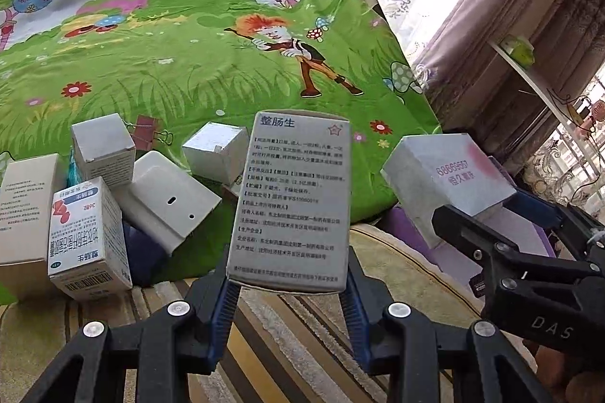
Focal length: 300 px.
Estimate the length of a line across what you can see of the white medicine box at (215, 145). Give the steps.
Physical size ≈ 4.9 cm
Edge pixels: (209, 178), (220, 123)
Size in pixels = √((220 − 209)² + (178 − 123)²) = 56 px
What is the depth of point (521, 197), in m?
0.169
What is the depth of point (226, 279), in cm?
9.0
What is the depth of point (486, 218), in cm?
15.7
